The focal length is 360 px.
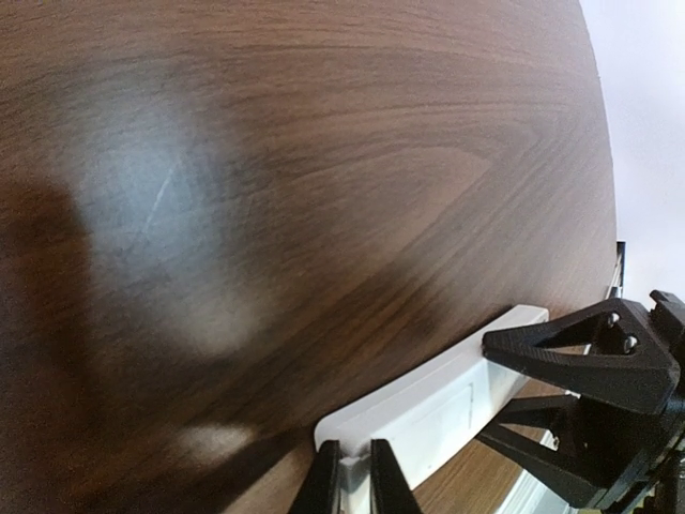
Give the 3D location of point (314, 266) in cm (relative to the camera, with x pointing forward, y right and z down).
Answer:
(10.0, -1.0, -0.1)

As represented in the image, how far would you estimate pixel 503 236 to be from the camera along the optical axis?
0.583 feet

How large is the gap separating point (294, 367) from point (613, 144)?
0.644 meters

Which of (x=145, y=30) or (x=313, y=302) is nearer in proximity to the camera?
(x=145, y=30)

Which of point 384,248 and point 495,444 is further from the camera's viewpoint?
point 495,444

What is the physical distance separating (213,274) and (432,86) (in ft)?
0.361

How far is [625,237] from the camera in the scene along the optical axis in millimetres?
538

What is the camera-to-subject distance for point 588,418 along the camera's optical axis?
0.151 metres

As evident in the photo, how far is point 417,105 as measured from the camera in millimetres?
123

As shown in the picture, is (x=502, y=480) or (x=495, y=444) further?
(x=502, y=480)

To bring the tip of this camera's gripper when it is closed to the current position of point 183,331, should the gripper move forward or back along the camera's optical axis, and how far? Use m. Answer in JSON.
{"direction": "back", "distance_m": 0.017}

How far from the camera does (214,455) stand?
0.083 metres

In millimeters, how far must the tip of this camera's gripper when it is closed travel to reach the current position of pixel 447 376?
46

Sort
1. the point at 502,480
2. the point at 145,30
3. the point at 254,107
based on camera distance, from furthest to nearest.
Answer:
1. the point at 502,480
2. the point at 254,107
3. the point at 145,30

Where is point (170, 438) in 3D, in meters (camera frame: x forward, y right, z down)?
(0.075, -0.045, 0.042)

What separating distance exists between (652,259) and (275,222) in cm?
72.2

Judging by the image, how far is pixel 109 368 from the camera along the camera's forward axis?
0.065m

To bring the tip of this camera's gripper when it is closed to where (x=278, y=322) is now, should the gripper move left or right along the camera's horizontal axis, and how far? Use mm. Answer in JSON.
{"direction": "left", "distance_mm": 20}

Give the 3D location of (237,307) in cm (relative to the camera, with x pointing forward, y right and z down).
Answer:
(8.5, -2.8, 1.0)

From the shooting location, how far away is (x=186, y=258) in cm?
7.6

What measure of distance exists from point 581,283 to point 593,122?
208 mm

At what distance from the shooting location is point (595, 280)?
385 mm

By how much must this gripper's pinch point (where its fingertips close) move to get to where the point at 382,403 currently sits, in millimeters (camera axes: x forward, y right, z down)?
(16, 9, -10)

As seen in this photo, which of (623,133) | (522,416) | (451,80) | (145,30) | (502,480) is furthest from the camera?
(623,133)

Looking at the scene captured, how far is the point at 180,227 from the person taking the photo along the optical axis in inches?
2.92

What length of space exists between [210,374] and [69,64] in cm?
7.9

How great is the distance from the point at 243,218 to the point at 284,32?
54 millimetres
